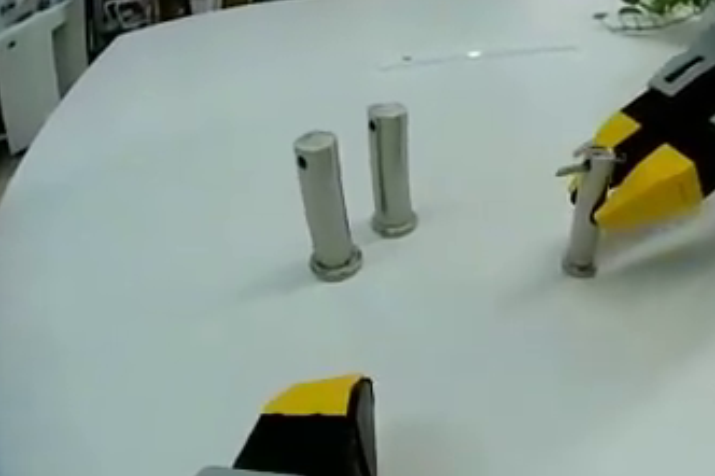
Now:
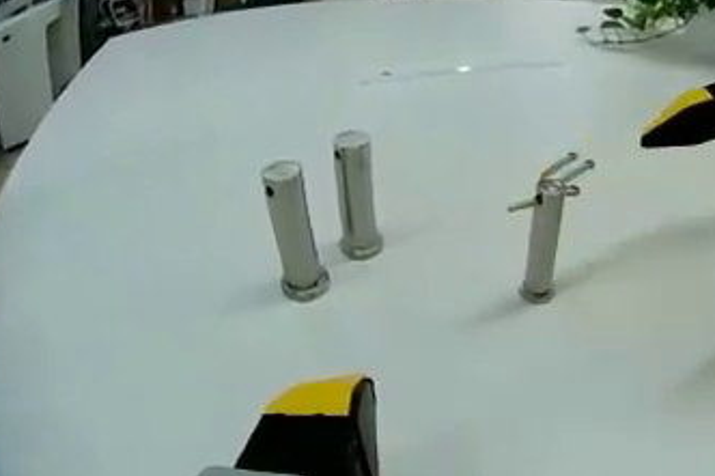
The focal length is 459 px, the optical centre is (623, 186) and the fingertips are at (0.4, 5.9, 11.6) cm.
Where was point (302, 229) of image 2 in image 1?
[335, 204]
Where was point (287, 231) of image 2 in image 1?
[319, 206]
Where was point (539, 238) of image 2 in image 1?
[584, 208]
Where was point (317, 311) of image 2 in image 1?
[349, 291]
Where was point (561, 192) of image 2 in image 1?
[609, 159]
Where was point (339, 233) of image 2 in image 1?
[371, 210]
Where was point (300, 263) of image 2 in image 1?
[332, 241]
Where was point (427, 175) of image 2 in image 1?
[457, 153]
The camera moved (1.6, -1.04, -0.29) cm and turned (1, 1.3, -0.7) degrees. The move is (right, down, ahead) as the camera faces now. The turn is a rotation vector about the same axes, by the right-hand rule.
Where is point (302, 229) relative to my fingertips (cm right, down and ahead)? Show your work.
Match in image 1: (335, 204)
Lens distortion: too large to triangulate
Estimated depth ≈ 16.8 cm
Right of the camera ≈ -14.4 cm
Down from the camera ≈ 1.9 cm
From the fingertips = (right, down, depth) − fingertips = (-14.4, 1.9, 16.8) − (0.4, 5.9, 11.6) = (-14.8, -4.0, 5.2) cm
Is that point where the fingertips would close? no
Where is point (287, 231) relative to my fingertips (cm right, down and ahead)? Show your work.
Match in image 1: (319, 206)
Lens distortion: too large to triangulate
Estimated depth ≈ 16.2 cm
Right of the camera ≈ -14.8 cm
Down from the camera ≈ 2.0 cm
From the fingertips = (right, down, depth) − fingertips = (-14.8, 2.0, 16.2) − (0.4, 5.9, 11.6) = (-15.2, -3.9, 4.6) cm
Is that point where the fingertips would close? no
